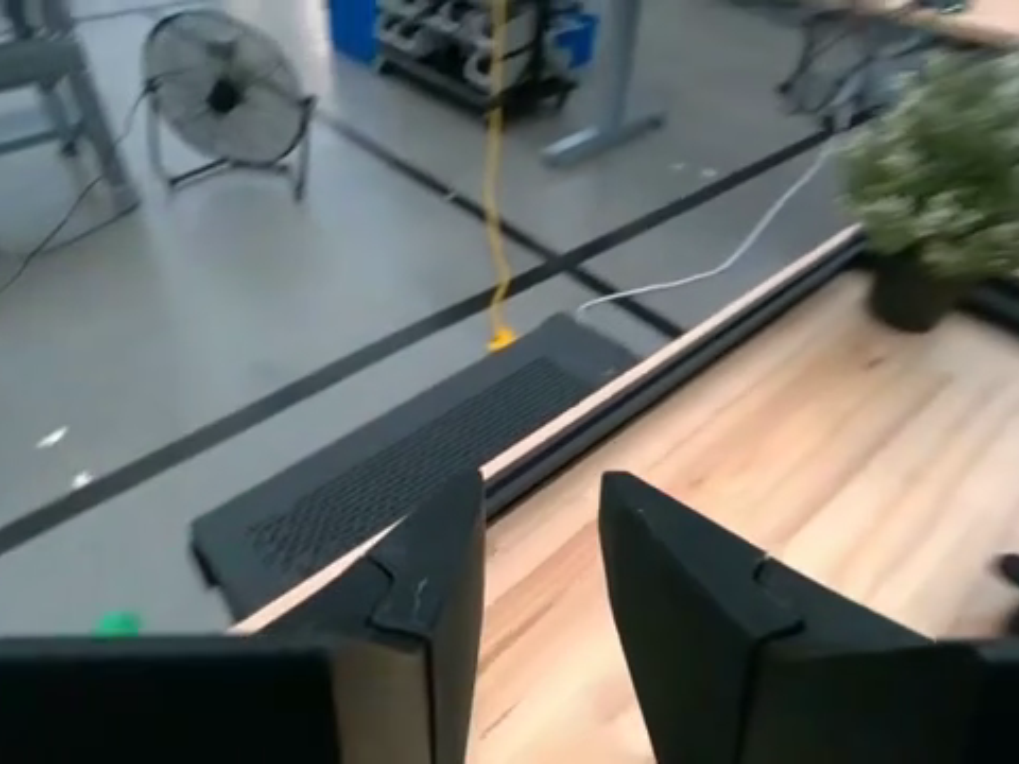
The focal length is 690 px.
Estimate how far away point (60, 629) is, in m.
1.272
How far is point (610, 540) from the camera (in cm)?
9.6
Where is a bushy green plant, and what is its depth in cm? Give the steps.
Position in the image: (975, 162)
Edges: (952, 277), (996, 58)
Size in pixels = √((996 − 952)² + (277 − 58)²) = 223 px
Real size ≈ 15.8 cm
Distance from the camera = focal length × real size / size in pixels = 690 × 15.8 / 223 = 48.9 cm
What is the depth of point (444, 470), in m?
0.685
